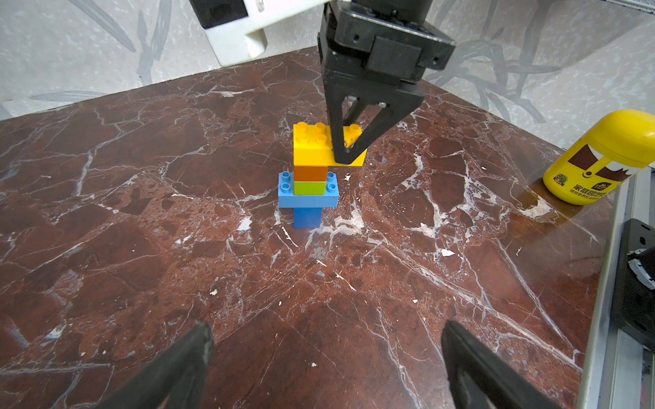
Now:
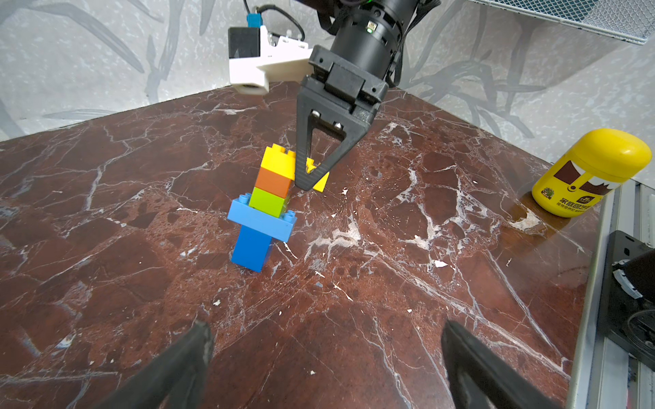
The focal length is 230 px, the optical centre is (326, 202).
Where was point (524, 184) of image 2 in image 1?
[534, 170]
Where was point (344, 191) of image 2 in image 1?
[347, 177]
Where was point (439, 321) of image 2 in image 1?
[446, 312]
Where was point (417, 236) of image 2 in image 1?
[423, 224]
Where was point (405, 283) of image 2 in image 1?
[410, 272]
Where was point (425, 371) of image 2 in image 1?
[431, 363]
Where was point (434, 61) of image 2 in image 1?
hidden
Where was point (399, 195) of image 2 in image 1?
[404, 182]
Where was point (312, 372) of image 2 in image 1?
[314, 364]
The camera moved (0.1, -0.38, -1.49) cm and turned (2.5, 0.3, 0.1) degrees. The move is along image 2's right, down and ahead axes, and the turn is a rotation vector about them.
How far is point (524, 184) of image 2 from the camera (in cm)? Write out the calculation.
In image 1: (534, 170)
Lens distortion: small
Without the rotation = (534, 170) rotated by (-2.5, -0.3, -0.1) degrees = (531, 180)
Parallax in x = 531 - 524 = 7 px, too small to triangulate
Depth by eye: about 42.3 cm
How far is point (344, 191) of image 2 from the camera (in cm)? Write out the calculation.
In image 1: (347, 177)
Lens distortion: small
Without the rotation = (347, 177) rotated by (-2.5, -0.3, -0.1) degrees = (346, 187)
Parallax in y = 187 - 191 = -4 px, too small to triangulate
Depth by eye: about 36.0 cm
